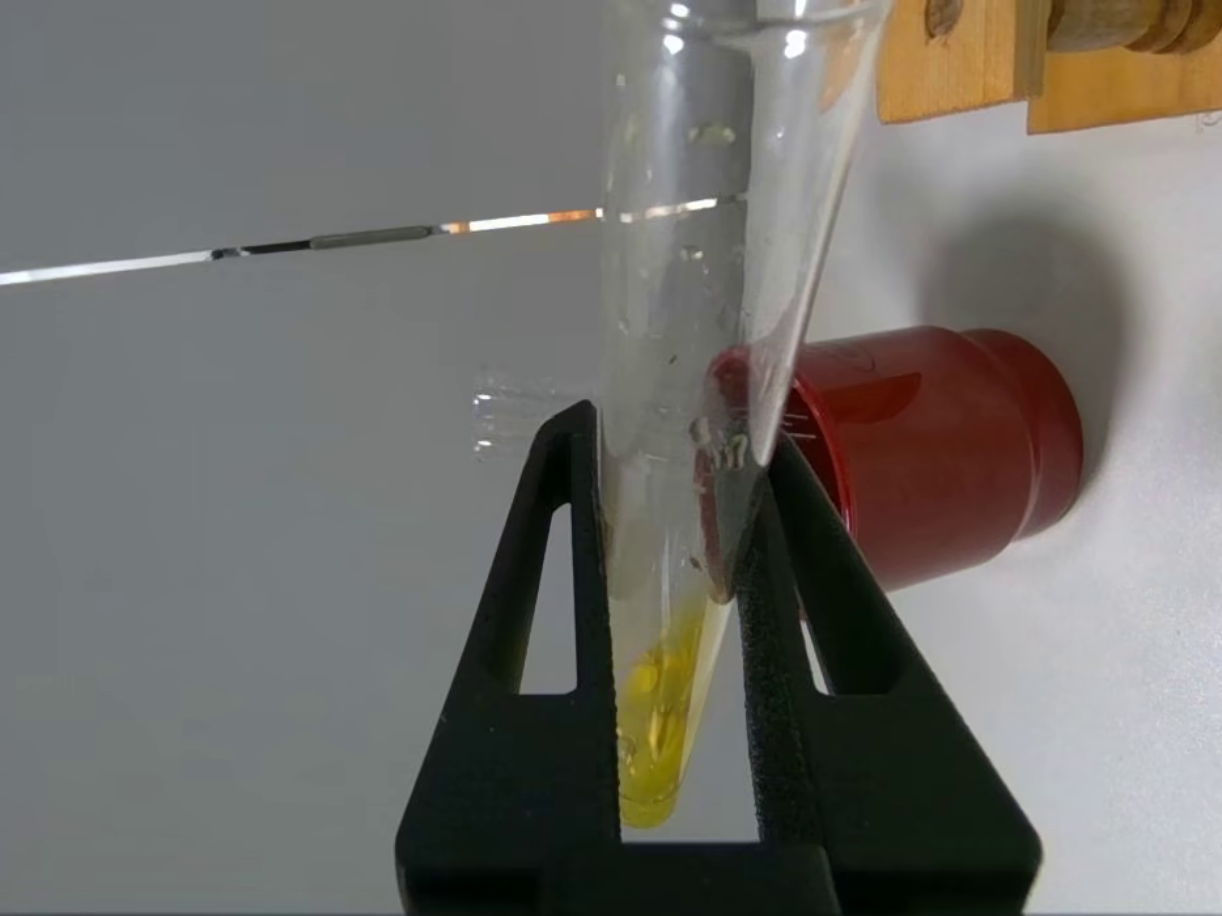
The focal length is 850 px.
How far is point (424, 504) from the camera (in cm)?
37.1
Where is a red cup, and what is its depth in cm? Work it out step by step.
Pixel: (930, 416)
Edges: (883, 333), (1003, 548)
Apparent span = sqrt((1003 - 883)^2 + (548 - 333)^2) = 246 px
Real span ≈ 7.2 cm
Depth = focal length * real span / apparent span = 850 * 7.2 / 246 = 24.9 cm
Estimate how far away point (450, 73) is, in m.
0.333
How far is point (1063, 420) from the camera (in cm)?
24.8
